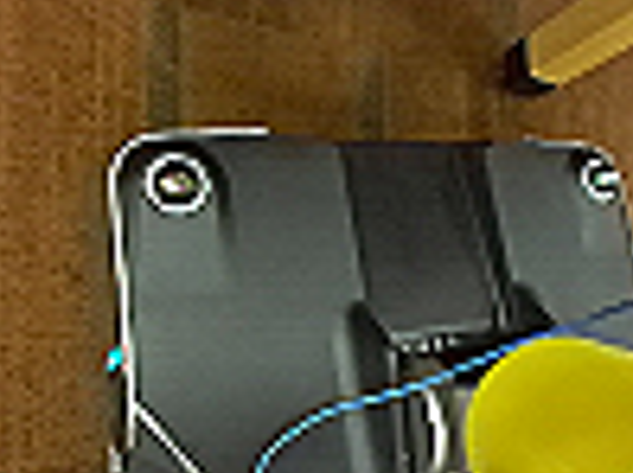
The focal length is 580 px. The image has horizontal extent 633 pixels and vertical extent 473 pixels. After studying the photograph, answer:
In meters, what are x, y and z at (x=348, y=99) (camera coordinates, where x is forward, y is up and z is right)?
(0.969, 0.226, 0.055)

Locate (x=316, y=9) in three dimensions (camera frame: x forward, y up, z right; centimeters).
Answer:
(97.1, 37.0, 0.3)

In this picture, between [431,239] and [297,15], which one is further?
[297,15]

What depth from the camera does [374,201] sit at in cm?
67.7

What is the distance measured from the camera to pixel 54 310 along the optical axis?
30.71 inches

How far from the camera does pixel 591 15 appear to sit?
888mm

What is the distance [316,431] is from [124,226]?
0.26 m

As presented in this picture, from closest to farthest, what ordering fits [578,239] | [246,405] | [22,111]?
[246,405] < [578,239] < [22,111]

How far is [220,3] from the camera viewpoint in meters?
0.92

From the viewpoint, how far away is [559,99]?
113.1 centimetres

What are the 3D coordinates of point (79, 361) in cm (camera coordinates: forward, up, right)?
(77.9, -16.1, -29.8)

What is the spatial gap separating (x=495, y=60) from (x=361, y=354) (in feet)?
2.48

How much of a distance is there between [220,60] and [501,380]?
2.642 ft

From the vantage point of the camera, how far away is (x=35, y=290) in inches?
30.58

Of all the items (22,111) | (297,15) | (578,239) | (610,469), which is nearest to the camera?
(610,469)

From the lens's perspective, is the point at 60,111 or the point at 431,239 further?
the point at 60,111

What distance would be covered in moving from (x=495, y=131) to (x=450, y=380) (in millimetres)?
696

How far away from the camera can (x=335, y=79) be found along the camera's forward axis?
37.98 inches

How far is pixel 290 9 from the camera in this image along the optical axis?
95.5 centimetres

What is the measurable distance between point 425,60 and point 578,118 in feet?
1.20

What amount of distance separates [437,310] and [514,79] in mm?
604

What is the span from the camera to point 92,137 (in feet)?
2.71

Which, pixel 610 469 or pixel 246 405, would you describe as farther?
pixel 246 405
